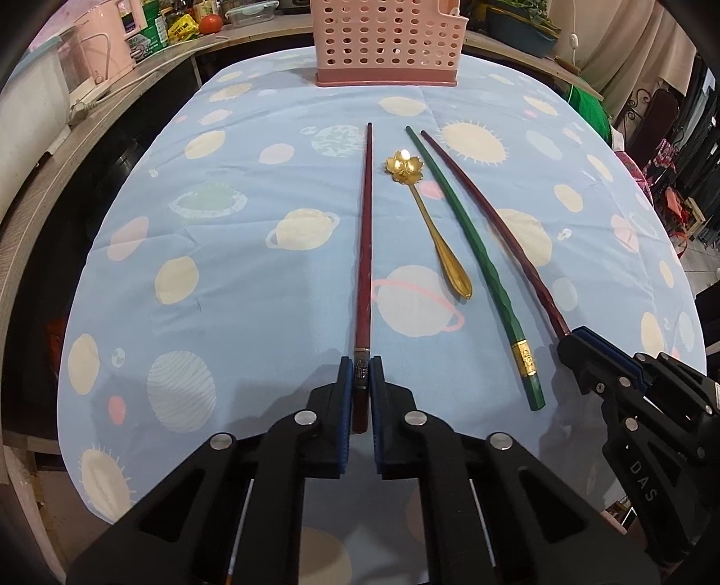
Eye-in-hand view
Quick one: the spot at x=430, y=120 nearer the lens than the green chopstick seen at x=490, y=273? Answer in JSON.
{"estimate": false}
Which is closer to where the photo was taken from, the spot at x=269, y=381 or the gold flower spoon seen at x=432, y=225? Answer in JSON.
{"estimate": "spot at x=269, y=381"}
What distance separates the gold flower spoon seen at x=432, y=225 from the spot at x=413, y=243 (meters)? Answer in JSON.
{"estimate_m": 0.020}
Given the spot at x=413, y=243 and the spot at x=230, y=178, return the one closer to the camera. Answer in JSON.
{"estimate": "spot at x=413, y=243"}
